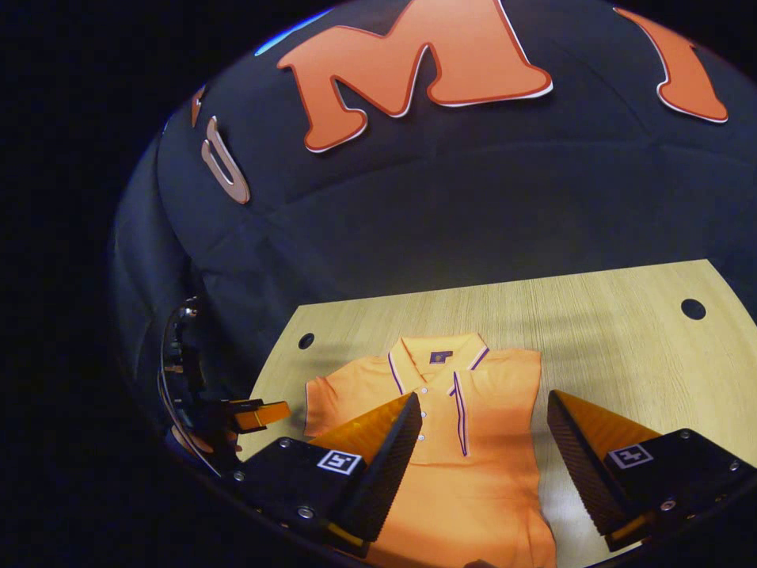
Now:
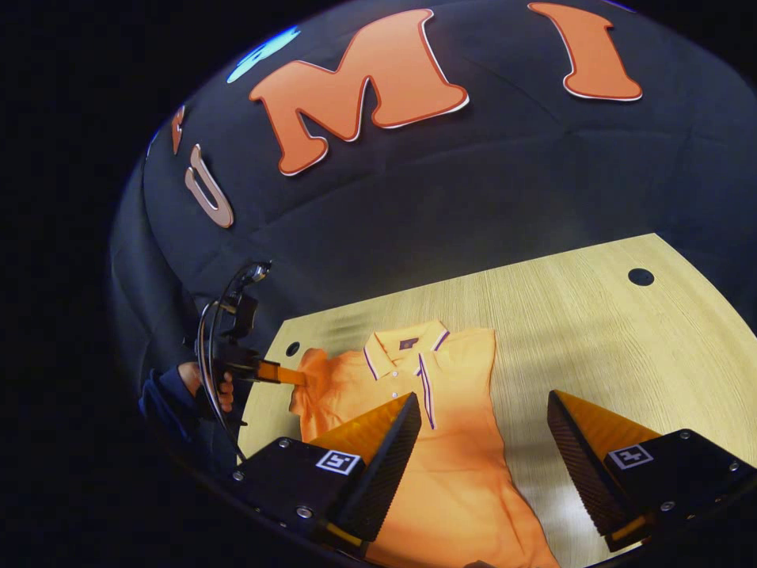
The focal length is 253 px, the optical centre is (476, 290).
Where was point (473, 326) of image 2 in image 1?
[516, 344]
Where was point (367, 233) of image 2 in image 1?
[405, 225]
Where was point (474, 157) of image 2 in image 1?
[546, 154]
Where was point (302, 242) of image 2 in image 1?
[326, 228]
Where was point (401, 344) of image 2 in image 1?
[433, 357]
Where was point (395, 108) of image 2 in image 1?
[458, 83]
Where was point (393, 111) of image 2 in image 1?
[455, 86]
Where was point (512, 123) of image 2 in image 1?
[596, 122]
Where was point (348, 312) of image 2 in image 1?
[372, 306]
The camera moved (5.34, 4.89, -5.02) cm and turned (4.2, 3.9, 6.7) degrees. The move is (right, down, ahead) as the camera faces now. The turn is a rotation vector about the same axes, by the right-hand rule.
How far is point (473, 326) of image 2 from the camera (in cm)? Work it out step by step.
Match in image 1: (516, 344)
Lens distortion: too large to triangulate
Estimated depth ~ 43.4 cm
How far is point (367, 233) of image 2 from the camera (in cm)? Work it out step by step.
Match in image 1: (405, 225)
Lens distortion: too large to triangulate
Estimated depth ~ 45.6 cm
